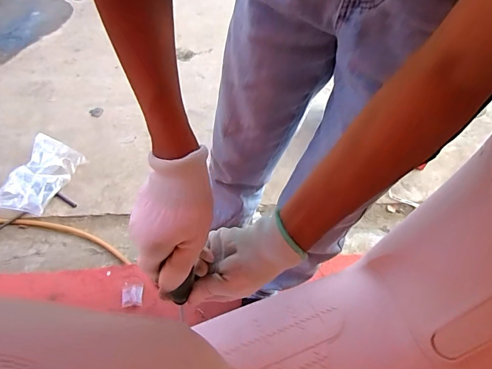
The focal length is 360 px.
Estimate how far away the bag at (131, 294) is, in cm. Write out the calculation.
Opposite edges: (132, 282), (132, 307)
Real span ~ 6.6 cm
Span in pixels = 307 - 282 = 25 px
Depth = focal length * real span / span in pixels = 360 * 6.6 / 25 = 95.0 cm
